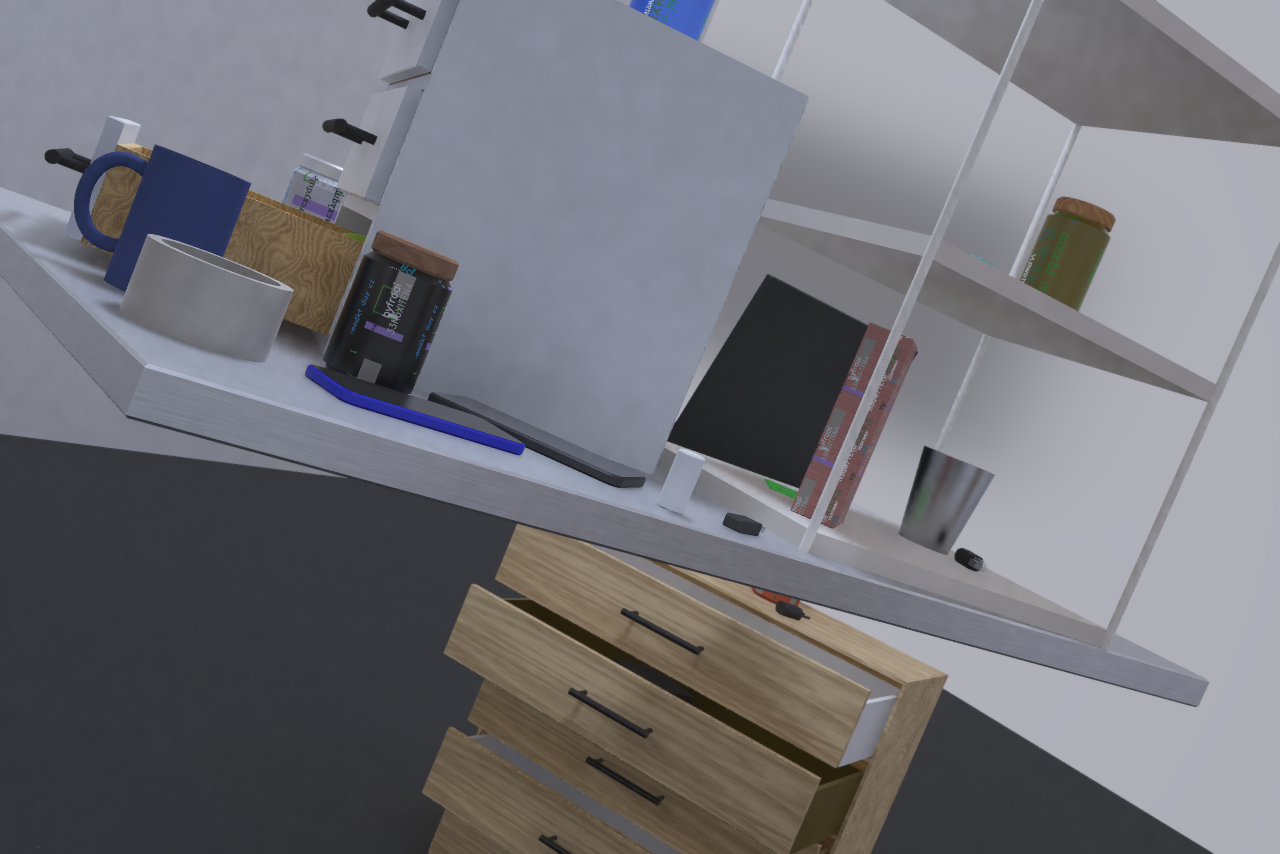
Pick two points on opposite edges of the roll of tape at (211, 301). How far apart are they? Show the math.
Physical size ≈ 9.0 cm
Endpoints: (133, 272), (278, 327)
Apparent size = sqrt((278 - 133)^2 + (327 - 272)^2) = 155 px
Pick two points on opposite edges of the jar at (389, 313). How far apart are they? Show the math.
Physical size ≈ 6.3 cm
Endpoints: (347, 296), (435, 331)
Apparent size = sqrt((435 - 347)^2 + (331 - 296)^2) = 95 px
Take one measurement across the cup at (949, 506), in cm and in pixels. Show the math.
Physical size ≈ 6.0 cm
Endpoints: (911, 490), (970, 515)
Apparent size = sqrt((970 - 911)^2 + (515 - 490)^2) = 64 px
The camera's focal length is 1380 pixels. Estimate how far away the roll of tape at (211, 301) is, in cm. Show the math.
Distance from the camera = focal length * physical size / apparent size = 1380 * 9.0 / 155 = 80.1 cm
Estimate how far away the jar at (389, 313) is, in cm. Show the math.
Distance from the camera = focal length * physical size / apparent size = 1380 * 6.3 / 95 = 91.5 cm
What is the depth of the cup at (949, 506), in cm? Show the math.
Distance from the camera = focal length * physical size / apparent size = 1380 * 6.0 / 64 = 129.4 cm
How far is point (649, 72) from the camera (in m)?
1.068
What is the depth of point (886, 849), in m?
3.533
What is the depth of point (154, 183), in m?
0.923
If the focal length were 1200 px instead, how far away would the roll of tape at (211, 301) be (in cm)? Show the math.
Distance from the camera = focal length * physical size / apparent size = 1200 * 9.0 / 155 = 69.7 cm
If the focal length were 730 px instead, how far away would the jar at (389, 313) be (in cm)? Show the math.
Distance from the camera = focal length * physical size / apparent size = 730 * 6.3 / 95 = 48.4 cm
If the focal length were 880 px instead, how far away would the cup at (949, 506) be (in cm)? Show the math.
Distance from the camera = focal length * physical size / apparent size = 880 * 6.0 / 64 = 82.5 cm
